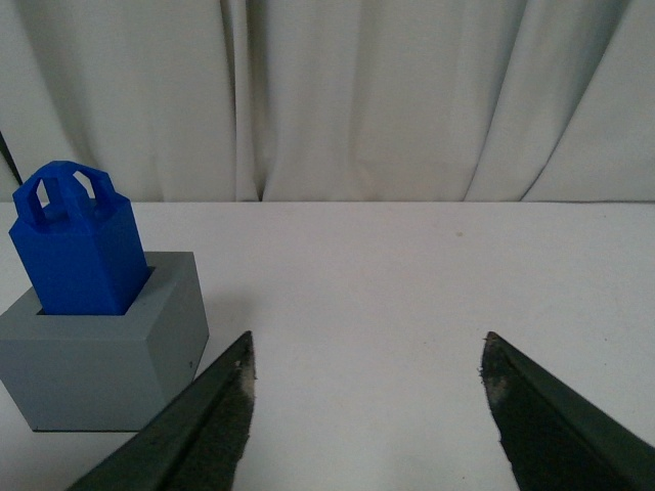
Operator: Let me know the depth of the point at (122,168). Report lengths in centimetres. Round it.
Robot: 54 cm.
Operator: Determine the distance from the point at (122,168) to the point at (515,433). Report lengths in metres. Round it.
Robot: 0.58 m.
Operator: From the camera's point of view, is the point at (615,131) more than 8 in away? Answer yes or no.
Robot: Yes.
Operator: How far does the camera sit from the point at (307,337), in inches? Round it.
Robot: 13 in.
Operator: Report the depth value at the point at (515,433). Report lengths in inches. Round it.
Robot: 3 in.
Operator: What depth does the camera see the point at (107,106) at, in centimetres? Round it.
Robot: 49 cm.
